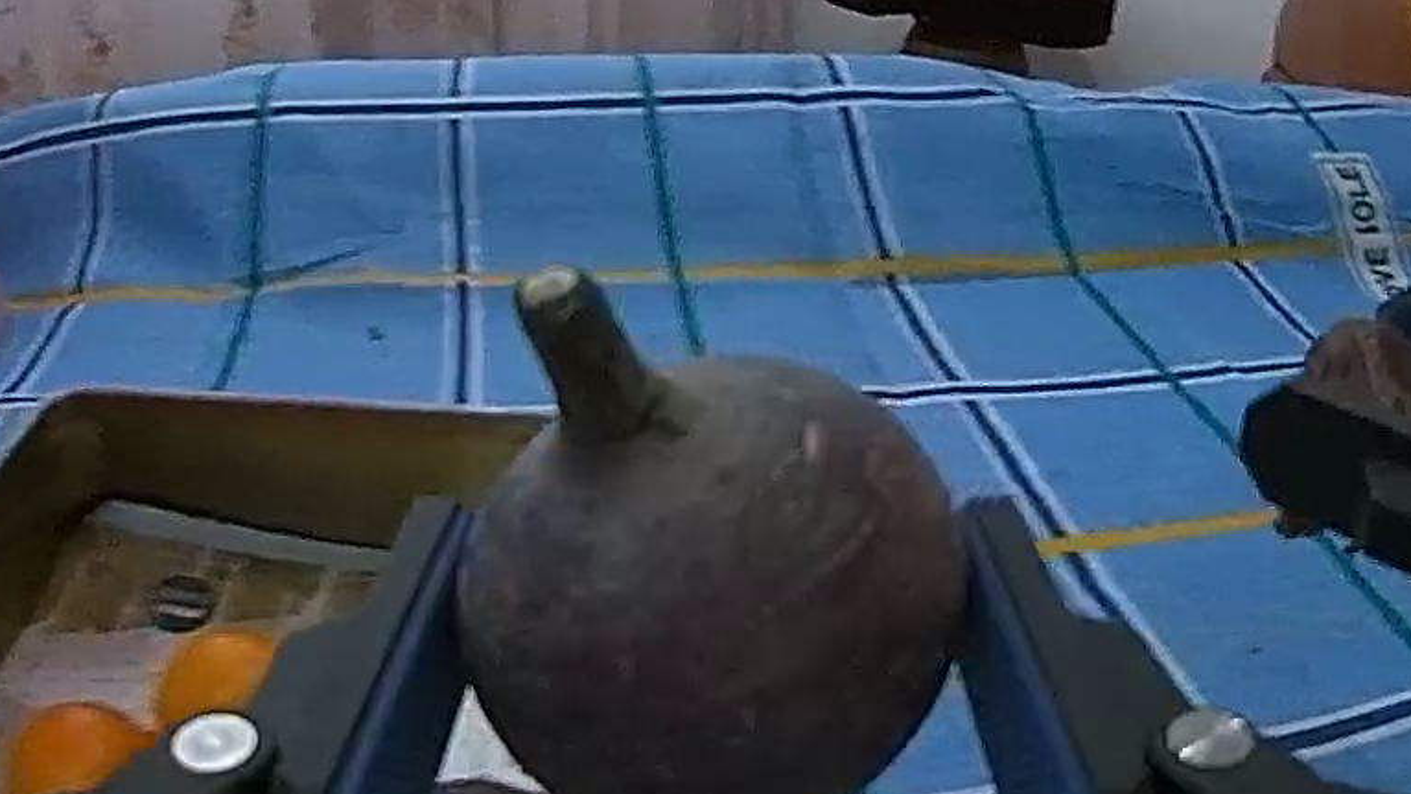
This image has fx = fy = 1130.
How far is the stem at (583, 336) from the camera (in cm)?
9.9
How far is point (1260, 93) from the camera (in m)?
0.49
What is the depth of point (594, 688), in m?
0.09
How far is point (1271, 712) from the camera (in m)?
0.22
